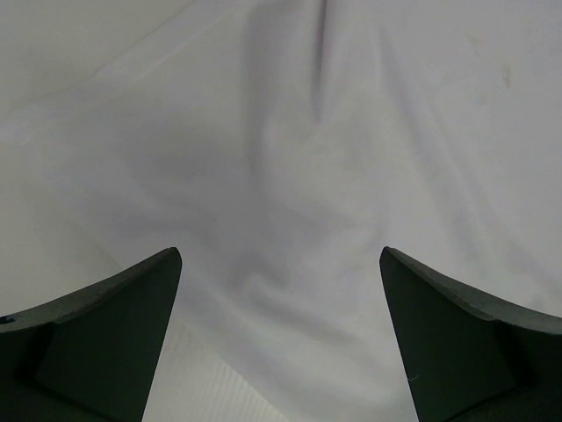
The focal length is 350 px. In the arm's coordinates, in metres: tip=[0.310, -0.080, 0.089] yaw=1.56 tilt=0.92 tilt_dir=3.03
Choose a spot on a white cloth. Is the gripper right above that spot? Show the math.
White cloth: at (279, 140)
Spot straight below the gripper: (265, 245)
Gap right in the image ≈ 0.009 m
Gap up in the image ≈ 0.072 m
Image right, in the arm's axes = (cos(yaw), sin(yaw)) = (cos(1.56), sin(1.56)) = (0.011, 1.000)
Image up, in the arm's axes = (-sin(yaw), cos(yaw)) = (-1.000, 0.011)
Move = gap right × image right + gap up × image up = 0.009 × (0.011, 1.000) + 0.072 × (-1.000, 0.011) = (-0.072, 0.010) m
New position = tip + move = (0.310, -0.080) + (-0.072, 0.010) = (0.238, -0.070) m
Length of the move = √((-0.072)² + 0.010²) = 0.073 m
Lined up (within 0.02 m)? 0.073 ≥ 0.02, so no
